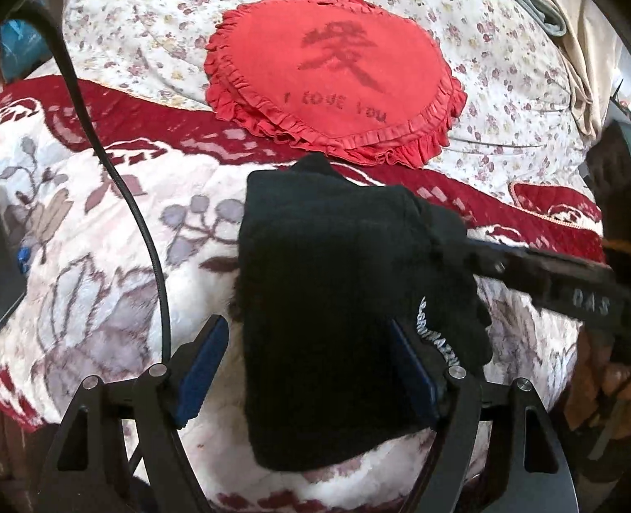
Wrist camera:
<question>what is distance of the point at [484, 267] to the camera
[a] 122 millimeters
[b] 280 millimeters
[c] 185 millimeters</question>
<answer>[a]</answer>
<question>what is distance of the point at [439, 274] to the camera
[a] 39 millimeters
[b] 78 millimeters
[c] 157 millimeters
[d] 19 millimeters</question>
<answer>[c]</answer>
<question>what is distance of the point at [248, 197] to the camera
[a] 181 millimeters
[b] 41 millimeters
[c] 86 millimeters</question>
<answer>[a]</answer>
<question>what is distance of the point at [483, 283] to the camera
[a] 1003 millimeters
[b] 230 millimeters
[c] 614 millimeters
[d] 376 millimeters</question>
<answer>[b]</answer>
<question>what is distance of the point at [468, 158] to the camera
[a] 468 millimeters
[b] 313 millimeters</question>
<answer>[a]</answer>
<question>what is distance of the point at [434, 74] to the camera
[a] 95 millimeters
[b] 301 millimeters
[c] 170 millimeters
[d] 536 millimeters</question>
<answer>[b]</answer>
